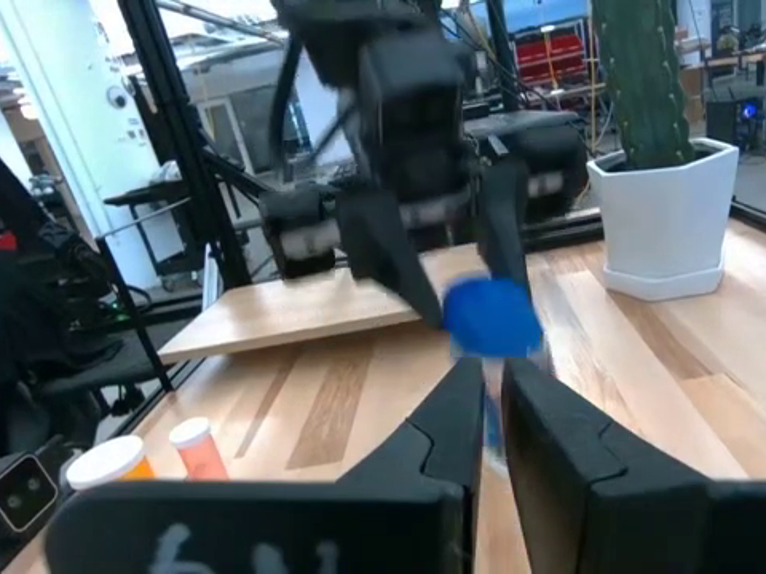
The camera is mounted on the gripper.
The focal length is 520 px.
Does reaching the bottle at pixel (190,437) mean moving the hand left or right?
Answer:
left
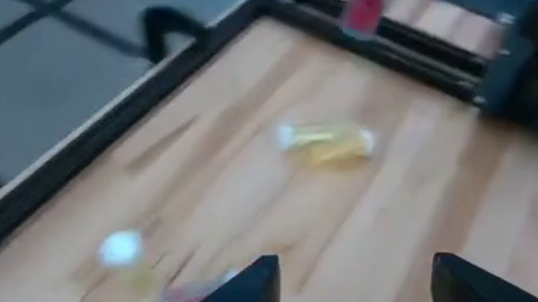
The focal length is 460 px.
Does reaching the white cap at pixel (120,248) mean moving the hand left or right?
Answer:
left
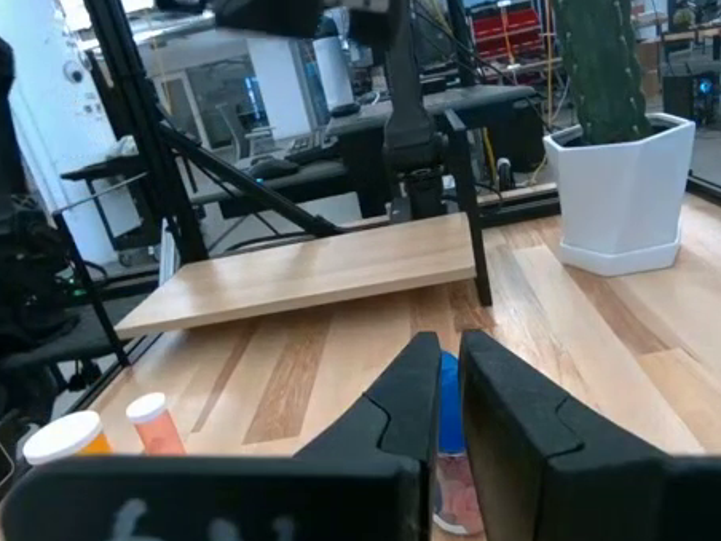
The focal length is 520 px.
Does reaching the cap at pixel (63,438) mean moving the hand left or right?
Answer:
left
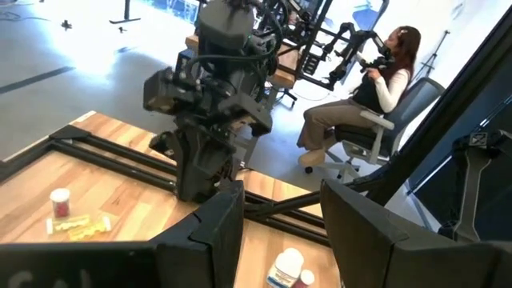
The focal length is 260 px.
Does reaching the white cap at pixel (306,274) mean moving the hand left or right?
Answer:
right
